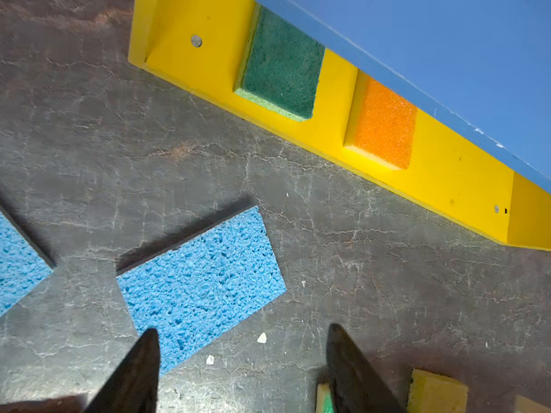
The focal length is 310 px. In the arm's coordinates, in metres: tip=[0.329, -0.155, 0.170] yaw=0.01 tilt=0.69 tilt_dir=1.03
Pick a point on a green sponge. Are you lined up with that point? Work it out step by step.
Green sponge: at (284, 55)
Going straight down, the gripper lands at: (161, 263)
Offset right in the image ≈ 0.097 m
Offset up in the image ≈ 0.159 m
Image right, in the arm's axes = (cos(yaw), sin(yaw)) = (cos(0.01), sin(0.01)) = (1.000, 0.010)
Image up, in the arm's axes = (-sin(yaw), cos(yaw)) = (-0.010, 1.000)
Move = offset right × image right + offset up × image up = 0.097 × (1.000, 0.010) + 0.159 × (-0.010, 1.000) = (0.095, 0.160) m
Goal = tip + move = (0.329, -0.155) + (0.095, 0.160) = (0.424, 0.005) m
Length of the move = √(0.095² + 0.160²) = 0.186 m
Lined up (within 0.02 m)? 0.186 ≥ 0.02, so no
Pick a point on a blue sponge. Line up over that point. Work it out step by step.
Blue sponge: at (199, 288)
Going straight down, the gripper lands at: (161, 263)
Offset right in the image ≈ 0.030 m
Offset up in the image ≈ -0.019 m
Image right, in the arm's axes = (cos(yaw), sin(yaw)) = (cos(0.01), sin(0.01)) = (1.000, 0.010)
Image up, in the arm's axes = (-sin(yaw), cos(yaw)) = (-0.010, 1.000)
Move = offset right × image right + offset up × image up = 0.030 × (1.000, 0.010) + (-0.019) × (-0.010, 1.000) = (0.030, -0.019) m
Goal = tip + move = (0.329, -0.155) + (0.030, -0.019) = (0.359, -0.174) m
Length of the move = √(0.030² + (-0.019)²) = 0.036 m
Lined up before the move (within 0.02 m)? 0.036 ≥ 0.02, so no
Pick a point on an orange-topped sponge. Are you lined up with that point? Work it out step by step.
Orange-topped sponge: at (380, 129)
Going straight down, the gripper lands at: (161, 263)
Offset right in the image ≈ 0.206 m
Offset up in the image ≈ 0.108 m
Image right, in the arm's axes = (cos(yaw), sin(yaw)) = (cos(0.01), sin(0.01)) = (1.000, 0.010)
Image up, in the arm's axes = (-sin(yaw), cos(yaw)) = (-0.010, 1.000)
Move = offset right × image right + offset up × image up = 0.206 × (1.000, 0.010) + 0.108 × (-0.010, 1.000) = (0.205, 0.110) m
Goal = tip + move = (0.329, -0.155) + (0.205, 0.110) = (0.534, -0.045) m
Length of the move = √(0.205² + 0.110²) = 0.233 m
Lined up (within 0.02 m)? 0.233 ≥ 0.02, so no
